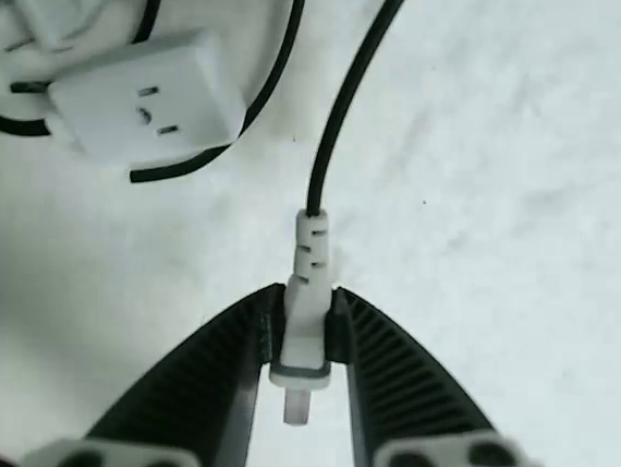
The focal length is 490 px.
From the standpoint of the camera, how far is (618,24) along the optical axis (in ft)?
0.500

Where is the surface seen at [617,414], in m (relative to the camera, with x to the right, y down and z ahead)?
(0.134, 0.079, 0.215)

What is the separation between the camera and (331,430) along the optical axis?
0.720 feet

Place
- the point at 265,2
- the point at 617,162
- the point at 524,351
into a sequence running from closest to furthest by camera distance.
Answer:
the point at 265,2 < the point at 617,162 < the point at 524,351

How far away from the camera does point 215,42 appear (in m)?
0.141

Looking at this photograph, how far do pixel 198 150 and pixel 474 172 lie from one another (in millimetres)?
94

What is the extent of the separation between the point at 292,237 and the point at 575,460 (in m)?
0.169

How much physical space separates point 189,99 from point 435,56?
0.255ft

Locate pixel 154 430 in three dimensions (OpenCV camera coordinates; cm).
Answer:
(-2.6, 3.3, 8.4)

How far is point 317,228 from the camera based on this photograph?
128mm

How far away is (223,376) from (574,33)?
0.145m

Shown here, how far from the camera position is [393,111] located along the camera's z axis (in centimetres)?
16.4

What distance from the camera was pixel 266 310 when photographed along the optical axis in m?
0.125

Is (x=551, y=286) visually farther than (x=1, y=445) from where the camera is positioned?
No

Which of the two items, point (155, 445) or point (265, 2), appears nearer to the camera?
point (155, 445)

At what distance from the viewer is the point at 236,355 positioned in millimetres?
107

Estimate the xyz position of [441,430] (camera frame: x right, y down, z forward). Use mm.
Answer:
(22, 33, 84)

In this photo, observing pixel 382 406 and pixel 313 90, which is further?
pixel 313 90

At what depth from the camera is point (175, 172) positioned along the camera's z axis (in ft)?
0.559

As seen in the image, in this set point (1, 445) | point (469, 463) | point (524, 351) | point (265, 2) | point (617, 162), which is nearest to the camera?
point (469, 463)

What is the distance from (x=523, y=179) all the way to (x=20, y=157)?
174 mm

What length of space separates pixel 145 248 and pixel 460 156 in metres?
0.118

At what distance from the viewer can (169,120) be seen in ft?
0.479
